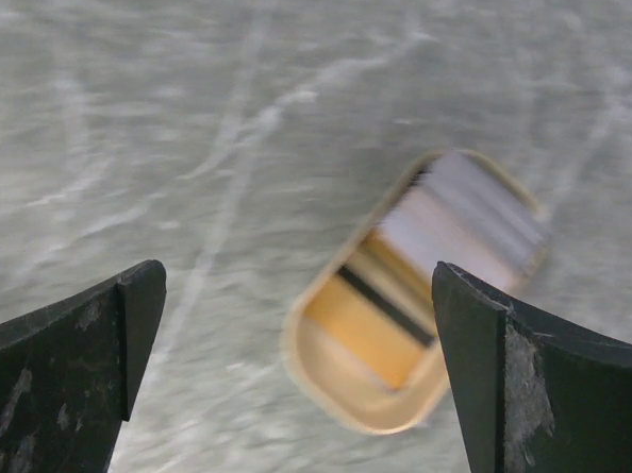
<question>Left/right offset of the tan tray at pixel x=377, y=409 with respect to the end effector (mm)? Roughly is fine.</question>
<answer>46 mm right.</answer>
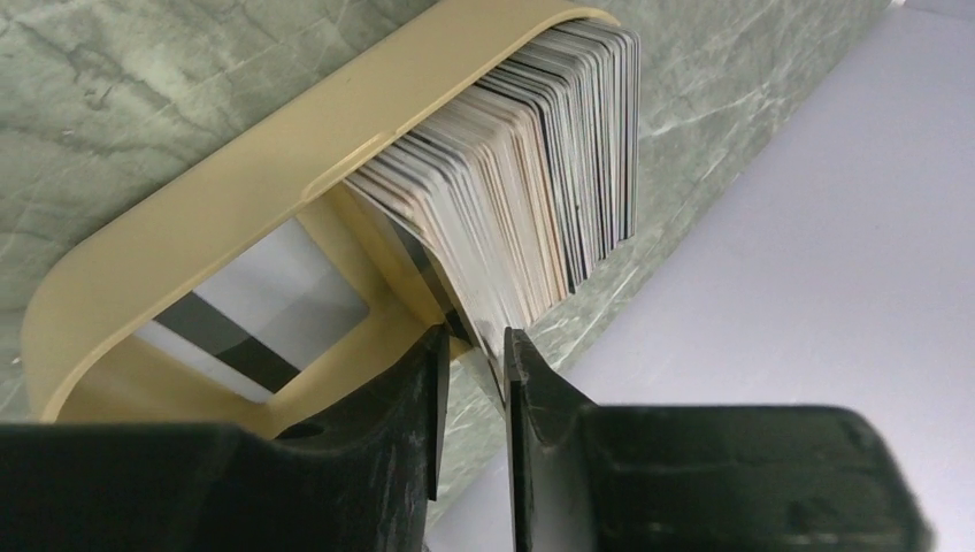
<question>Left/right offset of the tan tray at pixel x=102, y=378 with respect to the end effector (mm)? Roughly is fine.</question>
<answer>97 mm left.</answer>
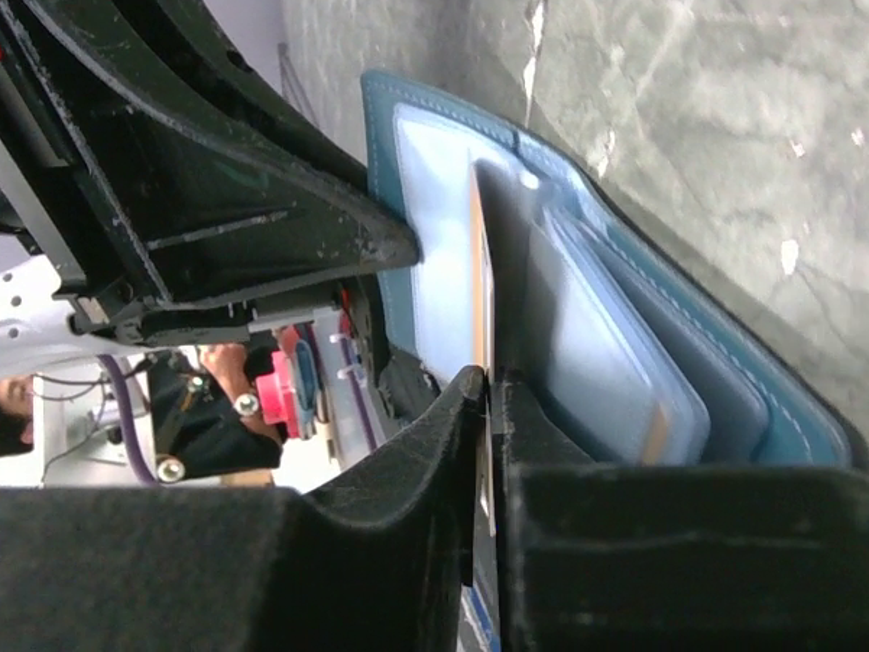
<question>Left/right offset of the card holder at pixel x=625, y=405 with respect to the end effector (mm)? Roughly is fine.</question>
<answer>26 mm right.</answer>
